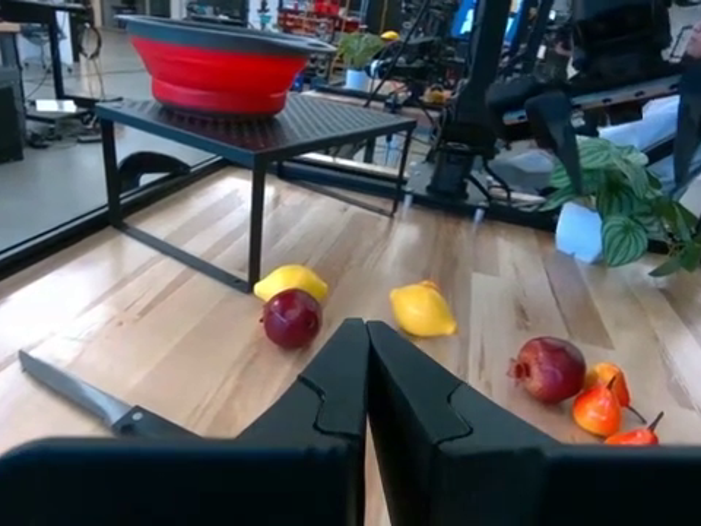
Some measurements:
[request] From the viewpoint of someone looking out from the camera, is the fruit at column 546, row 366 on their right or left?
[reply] right
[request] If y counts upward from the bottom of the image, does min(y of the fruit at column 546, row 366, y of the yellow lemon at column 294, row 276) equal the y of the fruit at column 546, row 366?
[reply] yes
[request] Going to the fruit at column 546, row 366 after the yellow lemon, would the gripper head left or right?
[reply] right
